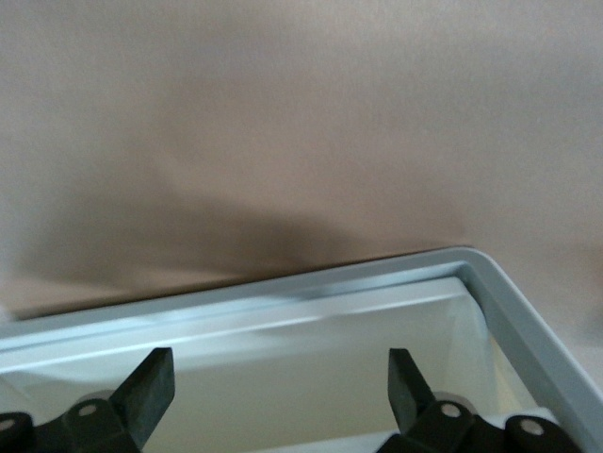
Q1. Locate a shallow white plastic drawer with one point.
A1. <376, 312>

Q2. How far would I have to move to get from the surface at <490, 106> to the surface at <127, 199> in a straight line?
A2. 6.3in

